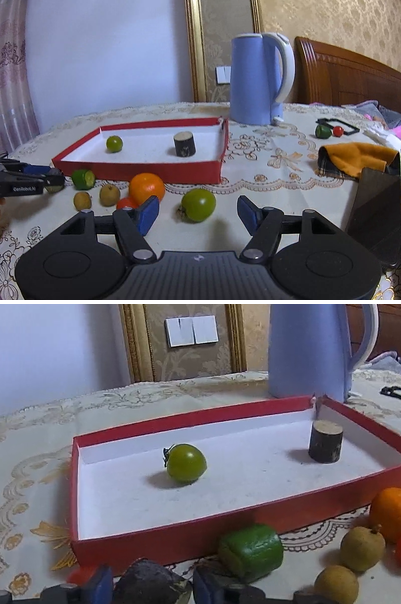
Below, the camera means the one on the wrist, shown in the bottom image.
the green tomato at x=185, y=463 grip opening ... 0.037 metres.
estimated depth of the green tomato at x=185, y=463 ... 0.271 metres.
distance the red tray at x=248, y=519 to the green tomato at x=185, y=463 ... 0.092 metres.
